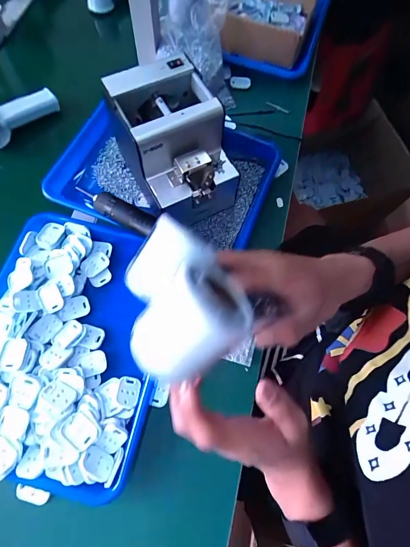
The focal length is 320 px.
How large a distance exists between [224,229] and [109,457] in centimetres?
35.0

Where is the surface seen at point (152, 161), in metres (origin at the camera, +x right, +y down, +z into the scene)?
(-0.069, -0.148, 0.417)

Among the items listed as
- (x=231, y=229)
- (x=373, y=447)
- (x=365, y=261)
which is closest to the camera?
(x=373, y=447)

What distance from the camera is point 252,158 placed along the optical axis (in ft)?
1.81

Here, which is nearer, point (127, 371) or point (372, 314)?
point (372, 314)

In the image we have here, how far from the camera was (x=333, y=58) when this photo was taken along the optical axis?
3.637 feet

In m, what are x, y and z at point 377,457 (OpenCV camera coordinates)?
(0.130, 0.138, 0.237)

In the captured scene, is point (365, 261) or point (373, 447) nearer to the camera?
point (373, 447)

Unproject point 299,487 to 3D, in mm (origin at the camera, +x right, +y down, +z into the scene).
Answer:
(86, 194, 287)

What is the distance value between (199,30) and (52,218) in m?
0.46

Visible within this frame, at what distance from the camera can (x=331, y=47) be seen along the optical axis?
109.2cm

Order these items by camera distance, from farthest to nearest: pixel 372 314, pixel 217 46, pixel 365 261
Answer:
pixel 217 46 > pixel 372 314 > pixel 365 261

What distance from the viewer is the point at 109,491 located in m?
0.35

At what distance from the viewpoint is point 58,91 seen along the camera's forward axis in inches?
35.09

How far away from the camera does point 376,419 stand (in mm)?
265

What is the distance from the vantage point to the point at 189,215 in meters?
0.48

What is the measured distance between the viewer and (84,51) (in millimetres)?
706

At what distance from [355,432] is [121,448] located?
0.860 ft

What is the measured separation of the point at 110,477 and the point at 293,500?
20.5 cm

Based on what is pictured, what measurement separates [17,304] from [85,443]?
0.20 meters

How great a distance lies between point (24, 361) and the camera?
1.308 feet

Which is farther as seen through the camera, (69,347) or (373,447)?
(69,347)

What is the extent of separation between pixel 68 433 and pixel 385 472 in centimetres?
32.0
